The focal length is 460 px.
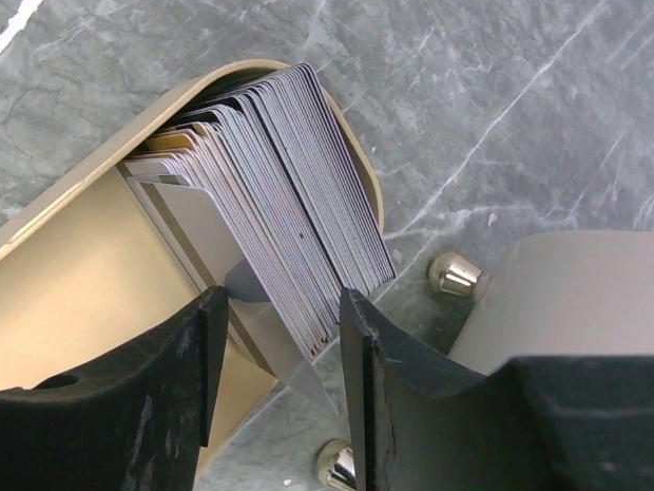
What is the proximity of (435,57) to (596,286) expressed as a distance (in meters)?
0.14

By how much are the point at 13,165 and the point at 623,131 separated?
444mm

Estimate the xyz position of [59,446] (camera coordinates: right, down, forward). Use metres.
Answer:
(-0.030, 0.022, 0.049)

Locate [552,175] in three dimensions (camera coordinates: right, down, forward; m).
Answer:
(0.165, -0.051, 0.345)

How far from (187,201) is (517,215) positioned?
0.26m

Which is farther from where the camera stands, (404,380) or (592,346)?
(592,346)

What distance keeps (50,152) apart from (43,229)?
0.03 metres

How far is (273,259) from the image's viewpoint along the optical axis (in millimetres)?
139

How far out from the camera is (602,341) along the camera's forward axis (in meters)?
0.18

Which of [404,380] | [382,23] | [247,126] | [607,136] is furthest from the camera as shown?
[607,136]

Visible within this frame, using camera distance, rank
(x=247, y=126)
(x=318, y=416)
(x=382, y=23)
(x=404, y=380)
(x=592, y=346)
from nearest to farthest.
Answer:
1. (x=404, y=380)
2. (x=247, y=126)
3. (x=592, y=346)
4. (x=382, y=23)
5. (x=318, y=416)

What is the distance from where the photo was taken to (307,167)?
0.14m

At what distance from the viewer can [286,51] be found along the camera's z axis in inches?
7.81

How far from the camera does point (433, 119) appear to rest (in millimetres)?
260

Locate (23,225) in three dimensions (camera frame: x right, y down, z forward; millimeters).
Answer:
(-89, -6, 128)

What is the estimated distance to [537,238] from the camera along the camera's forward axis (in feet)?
0.76

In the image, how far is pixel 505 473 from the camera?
0.125 feet

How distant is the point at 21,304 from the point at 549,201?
1.112ft

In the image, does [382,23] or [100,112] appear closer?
[100,112]

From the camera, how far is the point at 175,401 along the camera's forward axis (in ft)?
0.28

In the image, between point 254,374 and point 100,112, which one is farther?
point 254,374

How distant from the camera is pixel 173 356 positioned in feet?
0.29

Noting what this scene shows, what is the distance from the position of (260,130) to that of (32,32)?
86 mm
